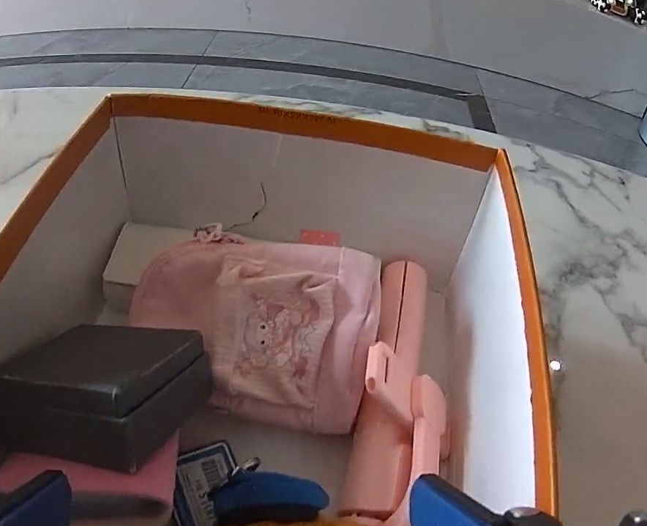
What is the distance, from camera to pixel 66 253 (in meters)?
0.254

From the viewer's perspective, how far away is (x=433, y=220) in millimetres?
311

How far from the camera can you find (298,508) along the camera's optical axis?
0.189 metres

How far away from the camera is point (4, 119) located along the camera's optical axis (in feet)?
1.520

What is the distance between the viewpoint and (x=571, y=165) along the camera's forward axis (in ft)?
1.643

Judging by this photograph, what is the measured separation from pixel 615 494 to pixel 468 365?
12.7 centimetres

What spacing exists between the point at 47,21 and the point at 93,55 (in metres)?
0.322

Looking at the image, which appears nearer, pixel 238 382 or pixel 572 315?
pixel 238 382

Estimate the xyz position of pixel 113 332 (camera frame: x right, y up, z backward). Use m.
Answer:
(-0.095, -0.030, -0.236)

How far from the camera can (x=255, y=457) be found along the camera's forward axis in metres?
0.255

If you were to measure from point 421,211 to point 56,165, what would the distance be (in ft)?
0.634

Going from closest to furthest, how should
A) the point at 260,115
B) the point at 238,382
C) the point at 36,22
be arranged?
the point at 238,382, the point at 260,115, the point at 36,22

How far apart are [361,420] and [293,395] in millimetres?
37

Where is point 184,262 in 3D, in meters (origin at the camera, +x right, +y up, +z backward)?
(-0.067, 0.001, -0.261)

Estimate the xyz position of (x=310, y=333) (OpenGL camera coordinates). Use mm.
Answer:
(-6, -32, -252)

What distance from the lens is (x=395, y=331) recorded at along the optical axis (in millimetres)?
292

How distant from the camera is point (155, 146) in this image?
29.4cm

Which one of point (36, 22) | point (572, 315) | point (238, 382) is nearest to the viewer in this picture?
point (238, 382)

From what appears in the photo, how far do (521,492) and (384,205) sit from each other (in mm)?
180

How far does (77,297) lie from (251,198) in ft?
0.366

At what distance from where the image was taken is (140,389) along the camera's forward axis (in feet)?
0.616

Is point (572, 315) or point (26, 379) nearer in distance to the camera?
point (26, 379)

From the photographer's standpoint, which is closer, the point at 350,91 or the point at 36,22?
the point at 350,91
